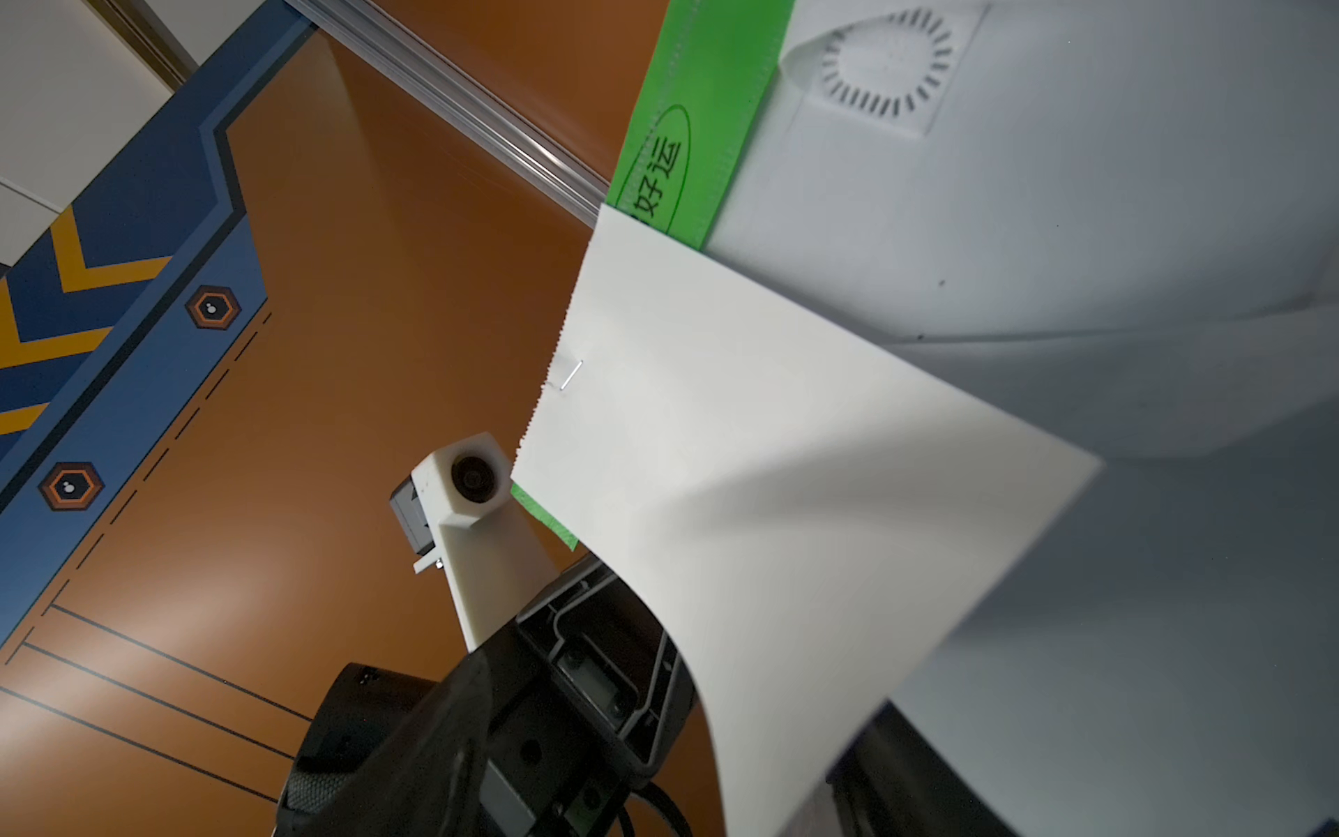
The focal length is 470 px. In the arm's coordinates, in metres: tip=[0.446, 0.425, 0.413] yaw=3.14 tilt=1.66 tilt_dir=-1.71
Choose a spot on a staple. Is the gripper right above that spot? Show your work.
Staple: at (571, 375)
Spot straight below the gripper: (707, 705)
Gap right in the image ≈ 0.021 m, after correcting for the viewing angle (in raw pixels, the point is left of the landing spot)
Gap up in the image ≈ 0.062 m
Image right, in the arm's axes = (cos(yaw), sin(yaw)) = (cos(3.14), sin(3.14)) = (-1.000, 0.002)
Image up, in the arm's axes = (-sin(yaw), cos(yaw)) = (-0.002, -1.000)
Move = gap right × image right + gap up × image up = 0.021 × (-1.000, 0.002) + 0.062 × (-0.002, -1.000) = (-0.021, -0.062) m
Target = tip + move = (0.446, 0.425) + (-0.021, -0.062) = (0.425, 0.363) m
Distance to move = √((-0.021)² + (-0.062)²) = 0.065 m
Lined up (within 0.02 m)? 0.065 ≥ 0.02, so no
